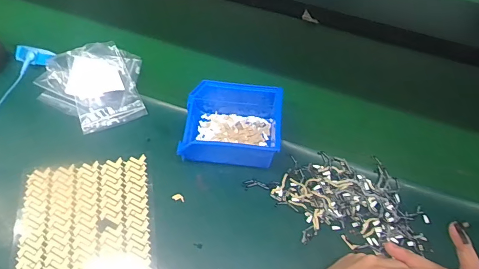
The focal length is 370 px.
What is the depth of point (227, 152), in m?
0.512
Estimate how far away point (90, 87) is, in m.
0.581
